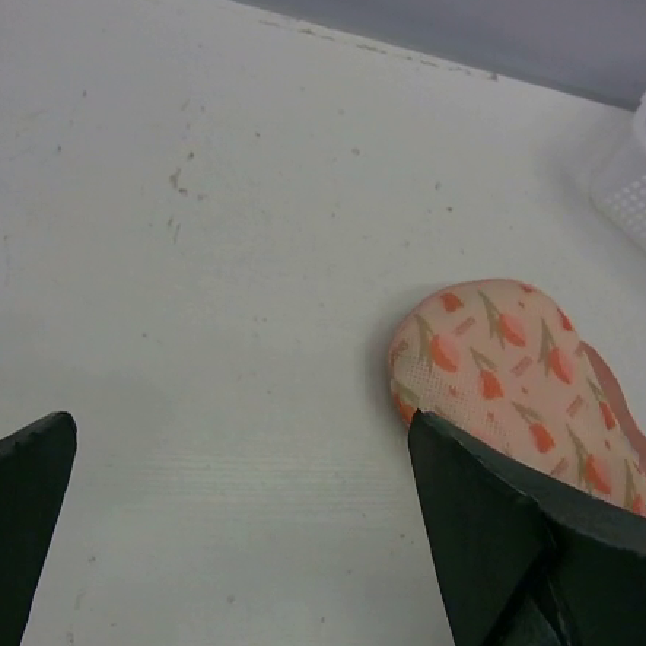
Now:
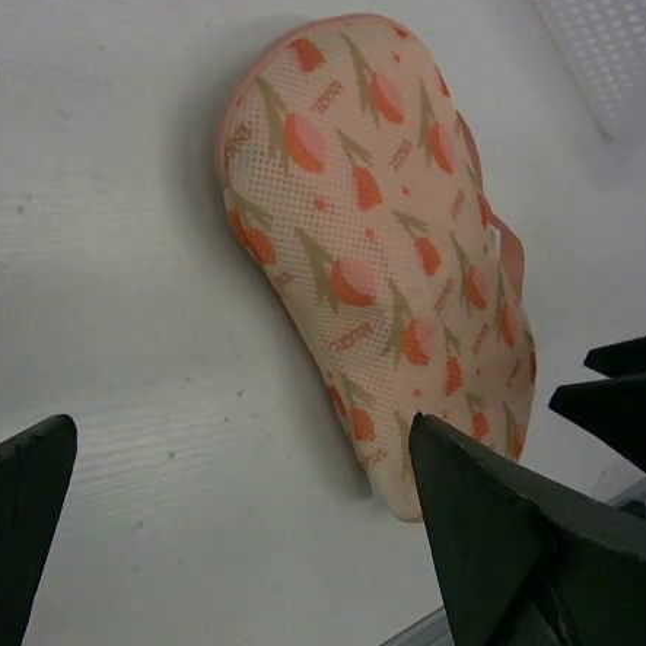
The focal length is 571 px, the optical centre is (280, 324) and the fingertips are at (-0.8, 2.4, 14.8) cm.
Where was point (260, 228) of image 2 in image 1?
[411, 404]
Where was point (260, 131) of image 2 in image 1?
[414, 345]
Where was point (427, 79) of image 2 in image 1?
[549, 318]
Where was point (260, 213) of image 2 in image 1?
[411, 395]
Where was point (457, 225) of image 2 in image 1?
[573, 420]
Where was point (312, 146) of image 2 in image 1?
[450, 355]
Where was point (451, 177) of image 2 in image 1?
[569, 385]
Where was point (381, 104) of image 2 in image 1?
[506, 332]
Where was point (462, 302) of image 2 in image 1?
[579, 480]
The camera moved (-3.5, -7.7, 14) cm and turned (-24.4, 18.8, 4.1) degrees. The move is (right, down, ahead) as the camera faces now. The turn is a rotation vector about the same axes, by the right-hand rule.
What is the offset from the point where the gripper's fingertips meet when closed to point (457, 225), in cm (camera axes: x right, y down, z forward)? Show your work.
In image 1: (573, 420)
Lens distortion: small
Corrected for the turn = (573, 420) rotated by (24.4, -18.8, -4.1) degrees = (363, 160)
Parallax in x = 363 - 457 = -94 px
Pixels from centre = 363 - 280 = 83 px
Depth = (focal length × move right - pixels from centre × move ahead) / parallax = (571 × (-3.5) - 83 × 14) / (-94) = (-1998.5 - 1162) / (-94) = -3160.5 / (-94) = 33.6 cm
Right of the camera = (x - centre x) × depth / focal length = (457 - 280) × 33.6 / 571 = 10.4 cm
Down from the camera = (y - centre y) × depth / focal length = (225 - 324) × 33.6 / 571 = -5.8 cm
Offset = (right, down, depth) - fingertips = (10.4, -5.8, 33.6) - (-0.8, 2.4, 14.8) = (11.2, -8.2, 18.8) cm
Is that point where the fingertips would close? no
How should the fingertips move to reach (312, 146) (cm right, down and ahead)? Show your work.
In image 1: (450, 355)
Lens distortion: small
Corrected for the turn = (450, 355) rotated by (24.4, -18.8, -4.1) degrees = (253, 97)
Parallax in x = 253 - 312 = -59 px
Pixels from centre = 253 - 280 = -27 px
Depth = (focal length × move right - pixels from centre × move ahead) / parallax = (571 × (-3.5) - (-27) × 14) / (-59) = (-1998.5 - (-378)) / (-59) = -1620.5 / (-59) = 27.5 cm
Right of the camera = (x - centre x) × depth / focal length = (312 - 280) × 27.5 / 571 = 1.5 cm
Down from the camera = (y - centre y) × depth / focal length = (146 - 324) × 27.5 / 571 = -8.6 cm
Offset = (right, down, depth) - fingertips = (1.5, -8.6, 27.5) - (-0.8, 2.4, 14.8) = (2.3, -11.0, 12.7) cm
Is that point where the fingertips would close? no
